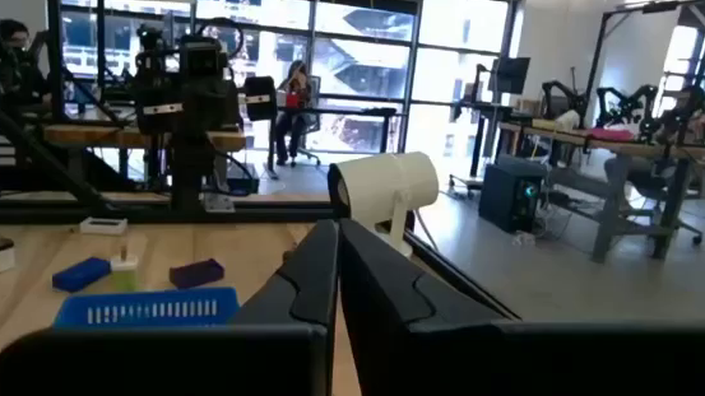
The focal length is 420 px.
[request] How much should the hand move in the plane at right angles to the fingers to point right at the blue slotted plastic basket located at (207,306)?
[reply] left by 108 mm; down by 213 mm
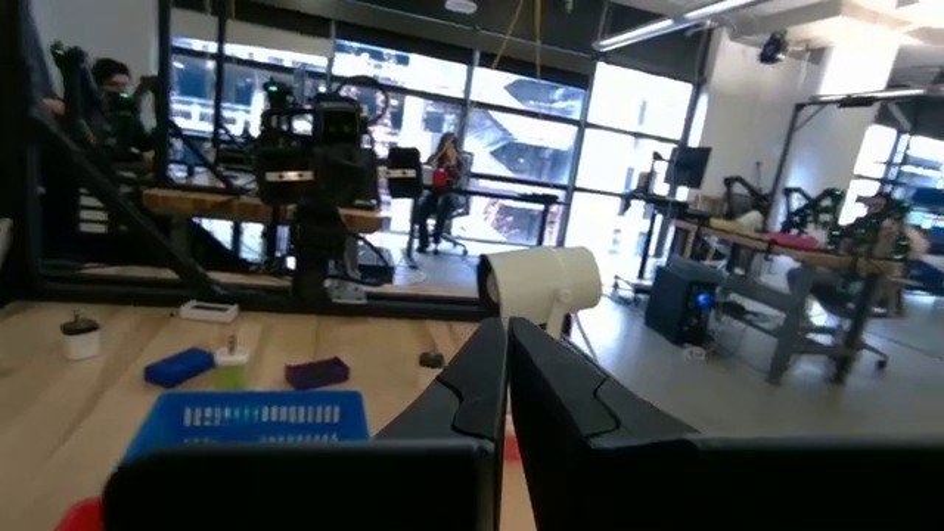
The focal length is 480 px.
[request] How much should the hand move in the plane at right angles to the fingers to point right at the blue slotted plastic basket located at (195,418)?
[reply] left by 226 mm; down by 191 mm
